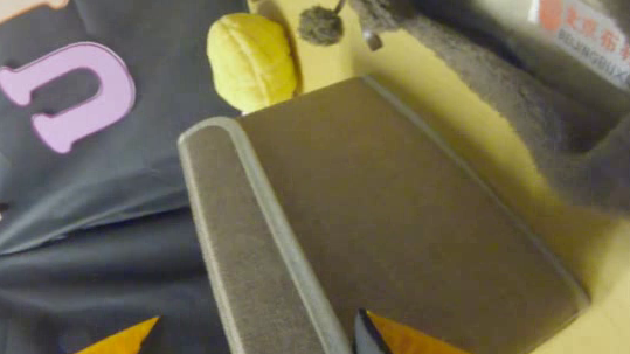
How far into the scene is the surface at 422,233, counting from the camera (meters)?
About 0.192 meters.
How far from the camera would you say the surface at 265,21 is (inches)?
About 19.2 inches.
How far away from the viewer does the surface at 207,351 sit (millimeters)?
About 764 millimeters.
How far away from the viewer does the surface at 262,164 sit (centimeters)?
About 23.7 centimeters.
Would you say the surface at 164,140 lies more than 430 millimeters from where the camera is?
Yes.
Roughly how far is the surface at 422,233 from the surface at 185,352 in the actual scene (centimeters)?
About 79.2 centimeters.
